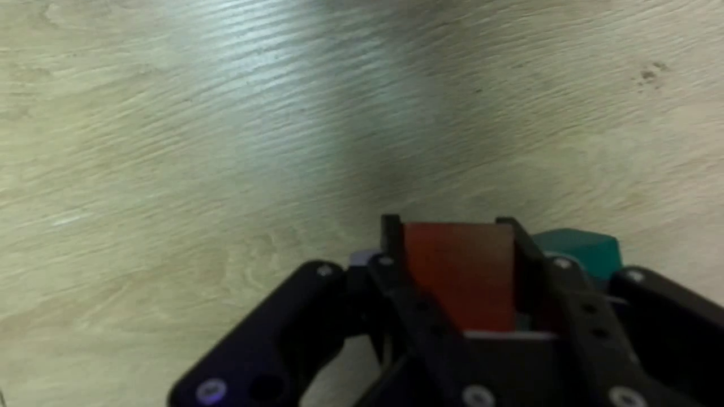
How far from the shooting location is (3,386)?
0.231 meters

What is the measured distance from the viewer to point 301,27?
0.241m

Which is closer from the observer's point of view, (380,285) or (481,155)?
(380,285)

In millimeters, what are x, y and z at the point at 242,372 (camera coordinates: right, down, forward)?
(-24, 33, 82)

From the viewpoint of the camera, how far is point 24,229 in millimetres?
232

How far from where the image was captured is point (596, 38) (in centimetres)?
25.9

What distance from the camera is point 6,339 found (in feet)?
0.758

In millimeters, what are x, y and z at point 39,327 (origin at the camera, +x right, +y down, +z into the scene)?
(-182, 69, 232)

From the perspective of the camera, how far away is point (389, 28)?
249 mm

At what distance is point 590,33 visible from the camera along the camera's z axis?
25.9cm

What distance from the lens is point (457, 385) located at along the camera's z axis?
0.071m

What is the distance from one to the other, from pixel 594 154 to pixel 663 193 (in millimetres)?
52

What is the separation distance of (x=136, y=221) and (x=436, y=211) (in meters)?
0.172

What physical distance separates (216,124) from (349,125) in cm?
7.6

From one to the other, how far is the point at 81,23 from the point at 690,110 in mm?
370

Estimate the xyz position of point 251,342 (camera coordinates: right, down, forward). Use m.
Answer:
(-0.025, 0.030, 0.090)

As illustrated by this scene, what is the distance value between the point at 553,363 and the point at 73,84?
26.9cm

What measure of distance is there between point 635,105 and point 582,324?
227 millimetres

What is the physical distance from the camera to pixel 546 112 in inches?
10.11
